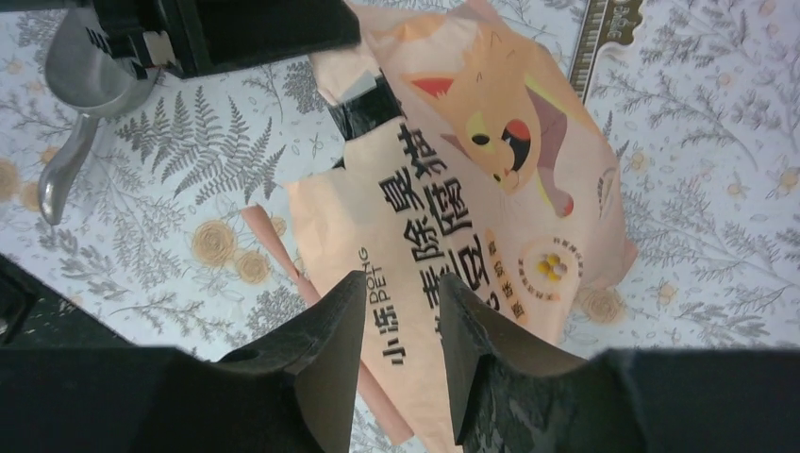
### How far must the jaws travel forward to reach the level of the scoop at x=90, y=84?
9.6 inches

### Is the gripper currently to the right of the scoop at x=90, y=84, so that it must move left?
yes

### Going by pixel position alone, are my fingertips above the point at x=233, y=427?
yes

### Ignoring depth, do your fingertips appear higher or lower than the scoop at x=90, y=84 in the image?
lower

